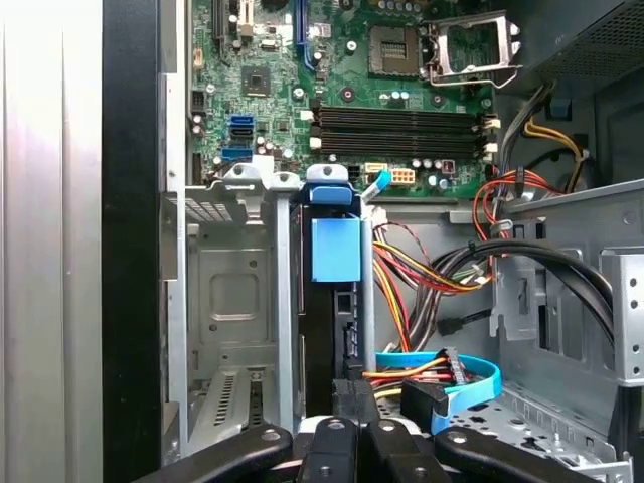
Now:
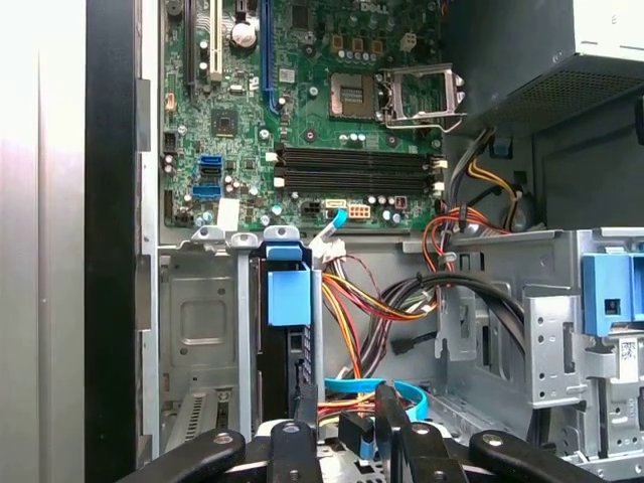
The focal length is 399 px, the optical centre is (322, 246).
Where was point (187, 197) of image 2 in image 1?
[217, 160]
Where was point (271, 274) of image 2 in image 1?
[315, 221]
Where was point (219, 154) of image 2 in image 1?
[251, 114]
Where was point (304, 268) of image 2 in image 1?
[352, 217]
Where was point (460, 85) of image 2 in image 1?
[515, 33]
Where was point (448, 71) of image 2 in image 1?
[501, 20]
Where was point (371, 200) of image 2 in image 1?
[416, 164]
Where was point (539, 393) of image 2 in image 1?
[633, 369]
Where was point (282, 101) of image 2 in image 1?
[317, 56]
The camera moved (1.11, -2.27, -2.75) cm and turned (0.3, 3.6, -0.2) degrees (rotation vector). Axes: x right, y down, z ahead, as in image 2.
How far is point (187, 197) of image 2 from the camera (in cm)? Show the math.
Same point in image 1: (217, 160)
Lens distortion: small
With the camera's turn undone = (217, 160) rotated by (-0.3, -3.6, 0.2) degrees = (190, 160)
Disparity in y = 160 - 197 = -37 px
Pixels from centre = 160 - 246 = -86 px
Depth = (focal length * move down - pixels from centre * move ahead) / disparity = (399 * (-2.27) - (-86) * (-2.75)) / (-37) = (-905.73 - 236.5) / (-37) = -1142.23 / (-37) = 30.9 cm
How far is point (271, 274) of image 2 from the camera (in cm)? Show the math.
Same point in image 1: (315, 221)
Lens distortion: small
With the camera's turn undone = (315, 221) rotated by (-0.3, -3.6, 0.2) degrees = (290, 223)
Disparity in y = 223 - 274 = -51 px
Pixels from centre = 223 - 246 = -23 px
Depth = (focal length * move down - pixels from centre * move ahead) / disparity = (399 * (-2.27) - (-23) * (-2.75)) / (-51) = (-905.73 - 63.25) / (-51) = -968.98 / (-51) = 19.0 cm
